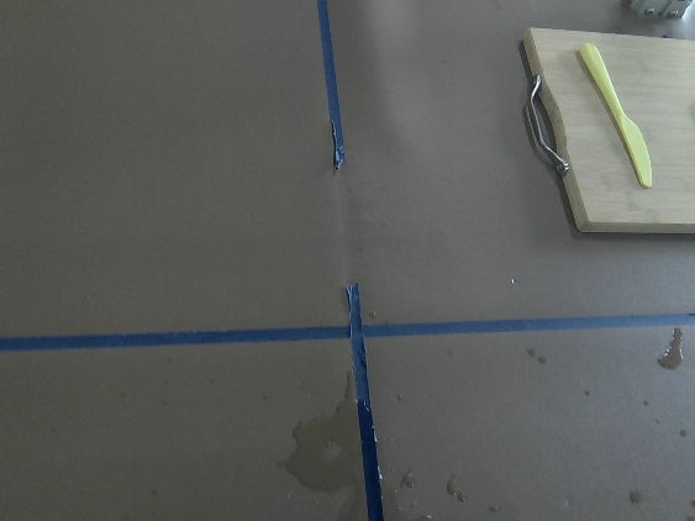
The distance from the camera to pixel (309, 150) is 0.50 m.
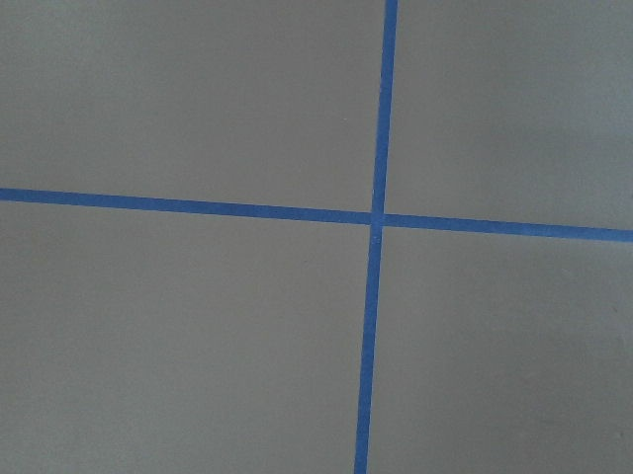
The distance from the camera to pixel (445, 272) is 0.37 m.
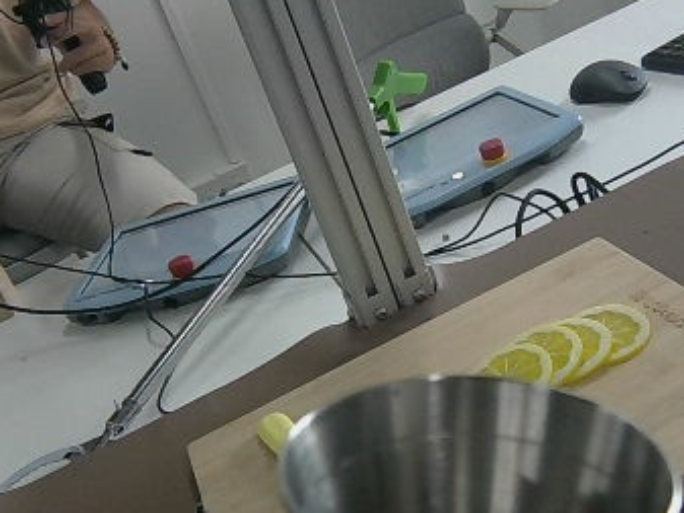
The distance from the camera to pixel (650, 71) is 1.25 m.
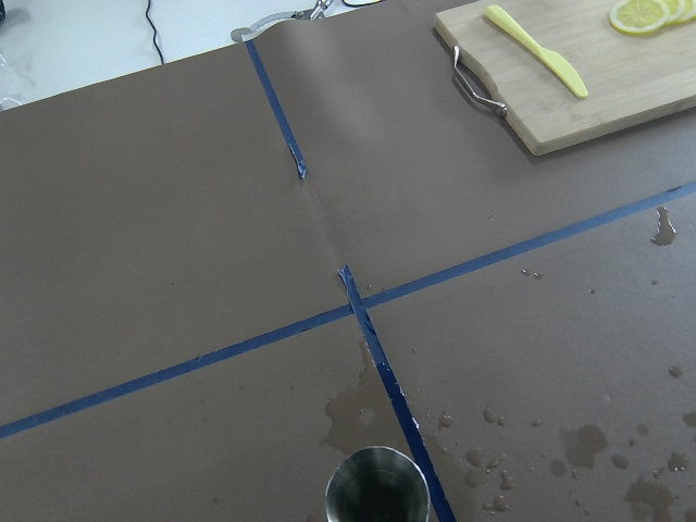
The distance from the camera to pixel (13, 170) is 0.54 m.
